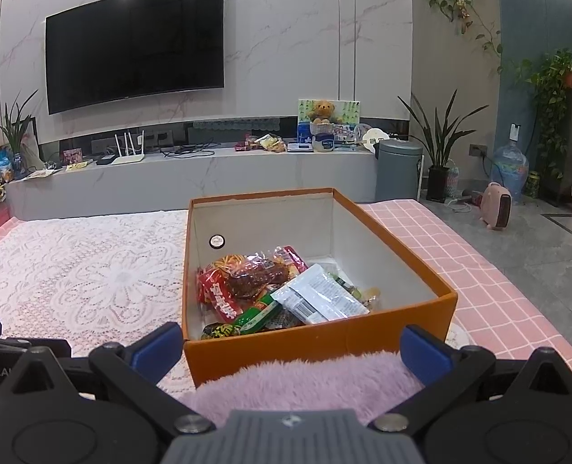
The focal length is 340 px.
Straight-line distance, the orange cardboard box near (321, 343) to the red packet near (219, 296): eighteen centimetres.
Measured point to point, the pink checked tablecloth near (479, 285) and the white packet near (321, 296) are twenty-eight centimetres apart.
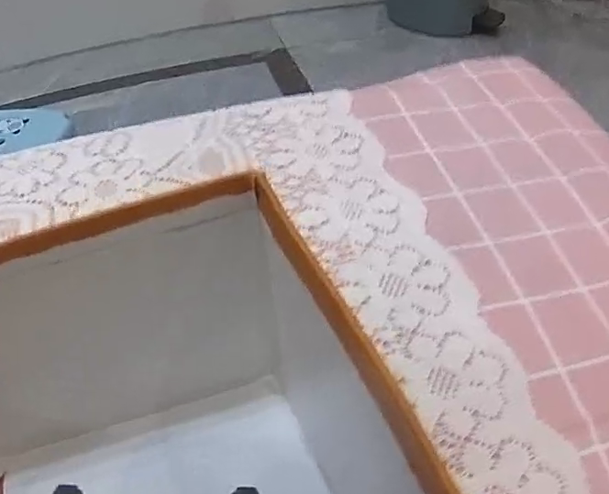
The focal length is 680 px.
Straight-line distance, point (324, 25) to point (212, 422): one hundred thirty-nine centimetres.
Measured point to point, point (226, 419) and the shared orange box near (319, 284) are eleven centimetres apart.
